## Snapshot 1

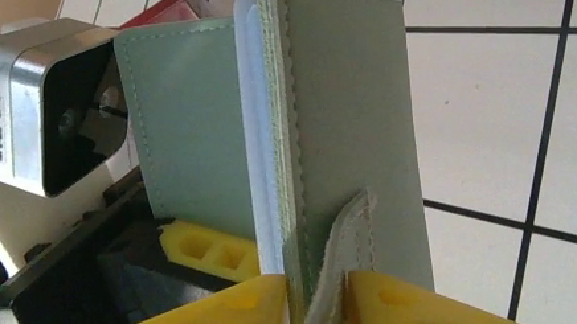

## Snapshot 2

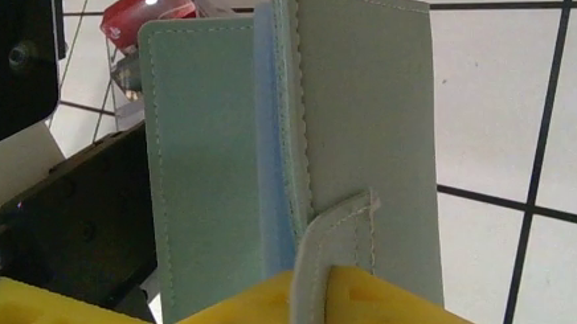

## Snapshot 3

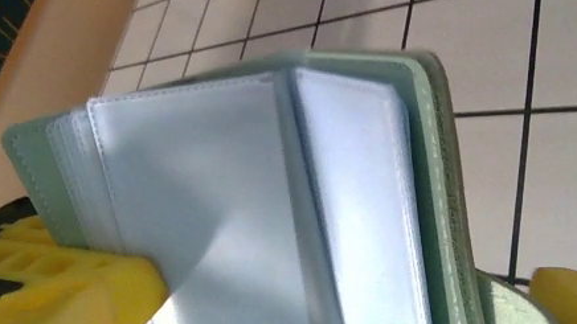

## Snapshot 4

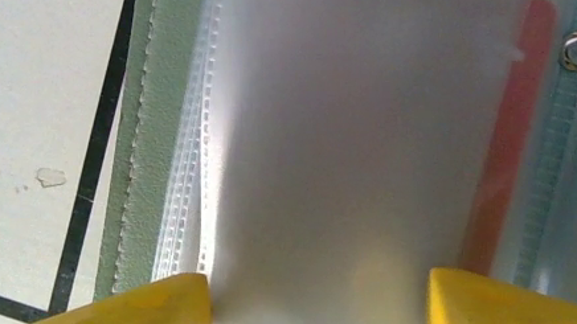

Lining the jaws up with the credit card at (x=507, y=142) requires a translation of 3.2 centimeters right and 2.7 centimeters up.
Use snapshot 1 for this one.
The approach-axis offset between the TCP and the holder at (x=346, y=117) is 3.0 centimeters.
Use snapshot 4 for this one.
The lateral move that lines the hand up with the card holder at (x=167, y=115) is 3.0 centimeters left.
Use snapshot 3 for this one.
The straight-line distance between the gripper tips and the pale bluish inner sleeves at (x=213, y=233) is 6.4 centimeters.
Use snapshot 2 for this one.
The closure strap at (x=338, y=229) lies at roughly 9.9 centimeters from the camera.
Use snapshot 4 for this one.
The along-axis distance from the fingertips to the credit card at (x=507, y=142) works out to 0.9 centimeters.
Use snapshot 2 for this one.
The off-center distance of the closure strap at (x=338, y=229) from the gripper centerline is 0.4 centimeters right.
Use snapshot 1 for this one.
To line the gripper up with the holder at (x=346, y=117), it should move 0.6 centimeters right and 2.1 centimeters up.
